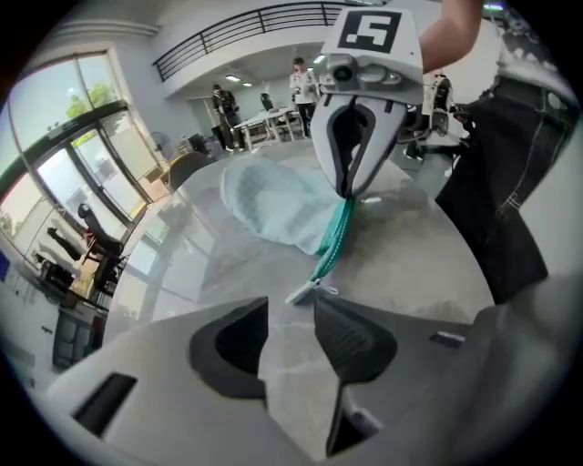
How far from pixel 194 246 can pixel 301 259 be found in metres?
0.179

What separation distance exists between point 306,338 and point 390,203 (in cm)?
21.1

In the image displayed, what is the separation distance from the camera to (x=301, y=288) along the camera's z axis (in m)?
0.127

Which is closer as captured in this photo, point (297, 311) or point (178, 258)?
point (297, 311)

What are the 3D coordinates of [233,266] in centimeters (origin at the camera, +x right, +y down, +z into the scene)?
(-7.4, 4.5, 16.3)

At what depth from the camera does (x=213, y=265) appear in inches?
6.64

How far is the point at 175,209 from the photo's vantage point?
303 millimetres

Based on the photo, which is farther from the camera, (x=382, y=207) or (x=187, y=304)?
(x=382, y=207)

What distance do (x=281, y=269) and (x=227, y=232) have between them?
11.4 cm

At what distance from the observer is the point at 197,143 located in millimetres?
2870

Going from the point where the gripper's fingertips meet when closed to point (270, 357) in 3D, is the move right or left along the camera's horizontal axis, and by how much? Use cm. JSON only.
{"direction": "left", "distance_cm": 2.8}

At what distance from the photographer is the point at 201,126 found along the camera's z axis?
3.533 metres

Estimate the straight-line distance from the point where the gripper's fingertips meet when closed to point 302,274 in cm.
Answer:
3.3

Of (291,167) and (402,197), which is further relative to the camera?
(291,167)

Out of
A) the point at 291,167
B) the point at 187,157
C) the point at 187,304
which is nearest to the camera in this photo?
the point at 187,304

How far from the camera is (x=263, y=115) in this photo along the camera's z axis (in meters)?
1.573

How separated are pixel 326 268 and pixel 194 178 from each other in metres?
0.539

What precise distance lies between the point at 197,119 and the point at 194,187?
5443mm

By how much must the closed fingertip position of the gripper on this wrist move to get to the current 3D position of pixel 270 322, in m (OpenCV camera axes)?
(-0.029, 0.034, 0.006)

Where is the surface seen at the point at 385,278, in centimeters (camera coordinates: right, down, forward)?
(9.6, 4.9, 12.1)

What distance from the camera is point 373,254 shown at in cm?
14.0

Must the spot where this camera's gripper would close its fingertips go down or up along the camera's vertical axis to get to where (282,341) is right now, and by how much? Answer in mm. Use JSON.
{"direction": "down", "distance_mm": 46}

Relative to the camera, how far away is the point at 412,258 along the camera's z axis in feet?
0.413

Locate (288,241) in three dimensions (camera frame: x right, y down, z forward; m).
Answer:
(-0.005, 0.013, 0.166)

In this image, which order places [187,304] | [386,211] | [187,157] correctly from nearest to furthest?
[187,304], [386,211], [187,157]

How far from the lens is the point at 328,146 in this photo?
12.1cm

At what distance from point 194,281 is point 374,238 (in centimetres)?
24.1
